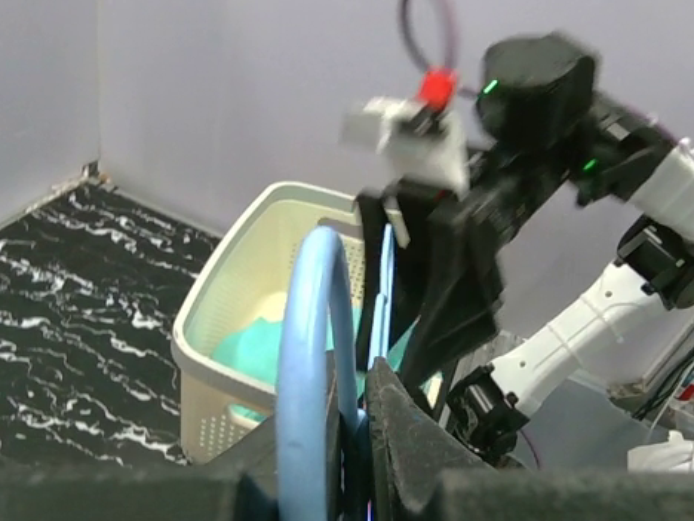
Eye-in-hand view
Prompt: Are the camera and point (x=63, y=312) less than 43 cm apart? Write 1 for yes and 0 for no.
Response: 0

Prompt: What's the z-distance of the hook @ (x=316, y=376) from the camera?
Response: 7.0 cm.

Prompt: distance camera point (x=214, y=300)
Response: 65.1 cm.

Prompt: What's the z-distance of point (x=662, y=257) from the camera?
Response: 58.6 cm.

Prompt: How much is the distance from the hook @ (x=316, y=376) to point (x=63, y=312)?
Response: 81.4 cm.

Prompt: Depth to point (x=381, y=215), please.
Response: 38.4 cm.

Prompt: Which is closer to where the photo was taken from, point (x=433, y=88) or point (x=651, y=202)?
Response: Point (x=433, y=88).

Prompt: If I'm looking through this camera, how far away is point (x=417, y=459)?
Response: 7.8 cm.

